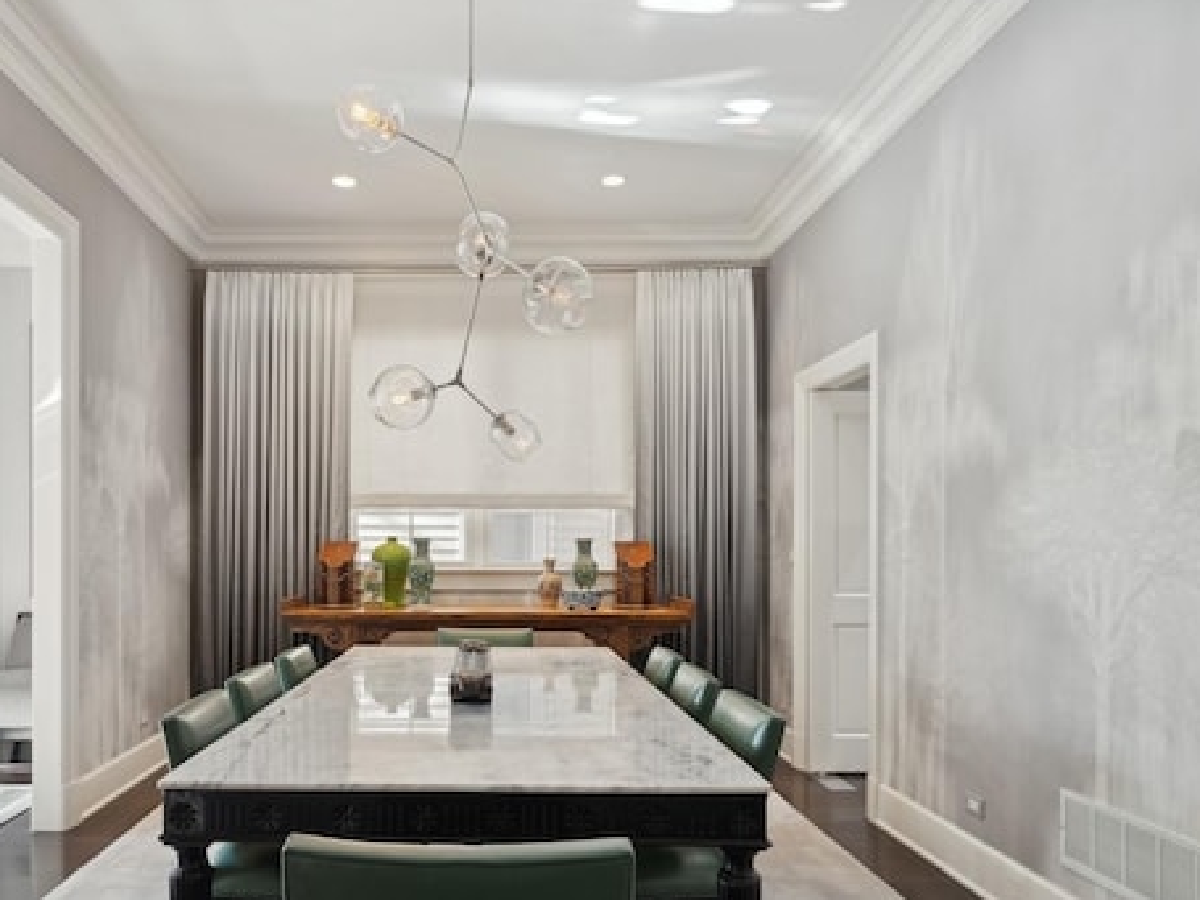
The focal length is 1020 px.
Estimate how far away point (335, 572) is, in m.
5.63
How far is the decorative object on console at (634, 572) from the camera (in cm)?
563.7
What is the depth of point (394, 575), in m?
5.55
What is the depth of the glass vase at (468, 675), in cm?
258.6
